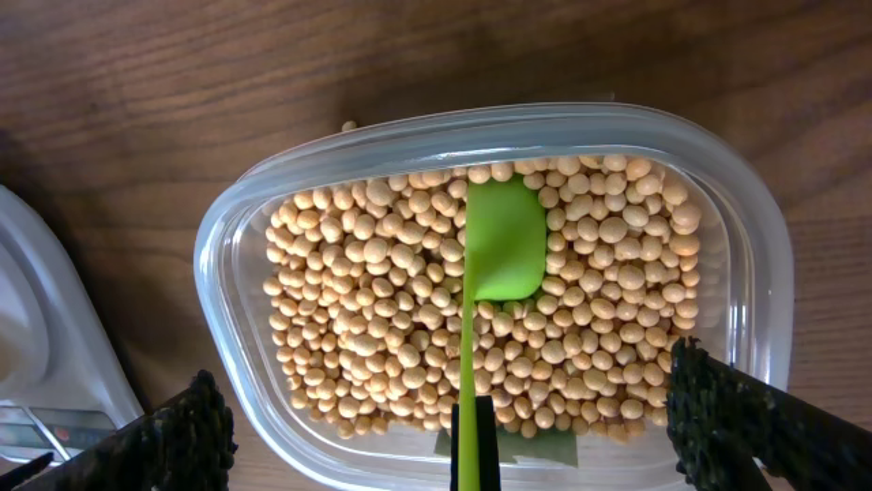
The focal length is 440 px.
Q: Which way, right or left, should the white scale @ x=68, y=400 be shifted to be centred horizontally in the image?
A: right
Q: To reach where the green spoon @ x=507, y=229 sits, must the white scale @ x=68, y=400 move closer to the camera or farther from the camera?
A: closer
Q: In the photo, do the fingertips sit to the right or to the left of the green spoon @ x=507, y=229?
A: left
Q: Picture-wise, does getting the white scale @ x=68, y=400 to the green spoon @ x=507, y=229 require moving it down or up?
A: up
